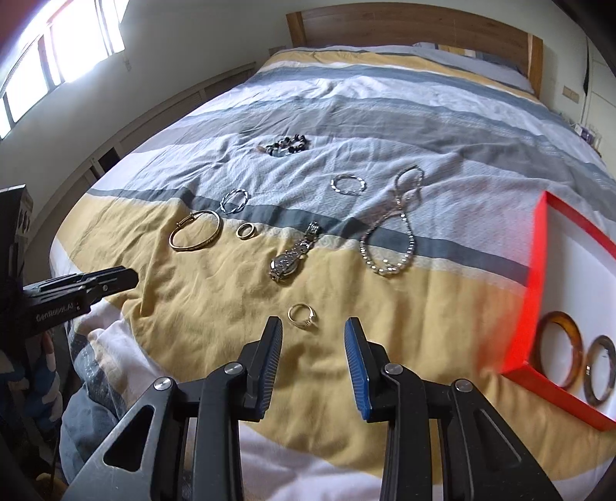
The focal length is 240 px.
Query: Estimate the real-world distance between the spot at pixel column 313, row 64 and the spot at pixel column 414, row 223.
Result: The 3D distance between the spot at pixel column 313, row 64 and the spot at pixel column 414, row 223 comes to 129.6 centimetres.
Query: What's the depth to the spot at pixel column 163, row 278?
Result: The distance from the camera to the spot at pixel column 163, row 278 is 21.9 centimetres.
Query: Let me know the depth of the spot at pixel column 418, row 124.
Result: The spot at pixel column 418, row 124 lies at roughly 35.0 centimetres from the camera.
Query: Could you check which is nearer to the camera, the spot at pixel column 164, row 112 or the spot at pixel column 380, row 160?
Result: Looking at the spot at pixel column 164, row 112 and the spot at pixel column 380, row 160, the camera sits closer to the spot at pixel column 380, row 160.
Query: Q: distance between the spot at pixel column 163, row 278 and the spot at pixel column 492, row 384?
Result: Measured point to point, the spot at pixel column 163, row 278 and the spot at pixel column 492, row 384 are 31.6 centimetres apart.
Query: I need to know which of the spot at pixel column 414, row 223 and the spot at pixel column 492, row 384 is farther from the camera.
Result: Looking at the spot at pixel column 414, row 223 and the spot at pixel column 492, row 384, the one further back is the spot at pixel column 414, row 223.
